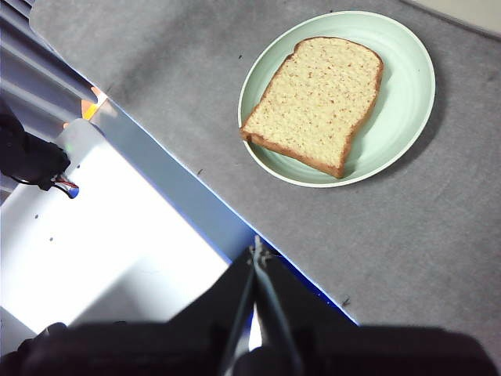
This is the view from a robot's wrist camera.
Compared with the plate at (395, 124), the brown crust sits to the left in the photo.
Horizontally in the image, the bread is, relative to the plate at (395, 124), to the left.
